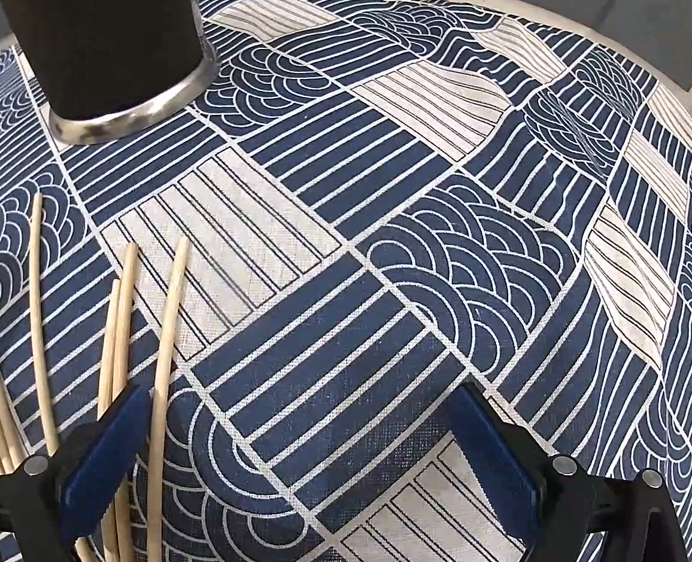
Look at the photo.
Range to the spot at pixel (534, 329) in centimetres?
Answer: 13.2
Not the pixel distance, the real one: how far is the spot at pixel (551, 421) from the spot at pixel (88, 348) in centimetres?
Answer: 17.5
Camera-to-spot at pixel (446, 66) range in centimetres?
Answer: 20.6
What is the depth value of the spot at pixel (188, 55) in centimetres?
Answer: 15.9
